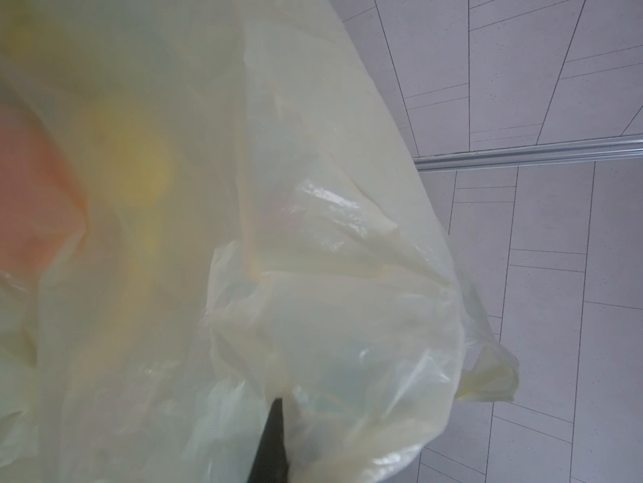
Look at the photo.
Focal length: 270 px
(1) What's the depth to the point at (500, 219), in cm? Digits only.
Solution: 79.7
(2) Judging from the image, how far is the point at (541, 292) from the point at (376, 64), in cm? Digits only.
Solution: 63.6
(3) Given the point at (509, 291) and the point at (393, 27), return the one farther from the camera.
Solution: point at (509, 291)
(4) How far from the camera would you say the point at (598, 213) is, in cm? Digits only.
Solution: 71.7
